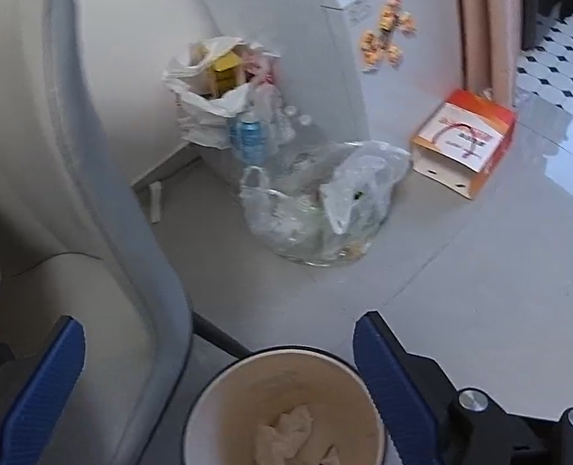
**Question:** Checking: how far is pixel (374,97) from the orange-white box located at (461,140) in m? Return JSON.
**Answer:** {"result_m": 0.301}

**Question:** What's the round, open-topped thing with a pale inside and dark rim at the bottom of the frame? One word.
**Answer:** Bin

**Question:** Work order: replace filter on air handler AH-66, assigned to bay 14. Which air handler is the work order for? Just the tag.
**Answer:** AH-66

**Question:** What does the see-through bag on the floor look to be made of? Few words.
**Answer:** Thin clear plastic

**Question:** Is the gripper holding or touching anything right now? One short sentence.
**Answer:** No, it doesn't appear to be holding anything.

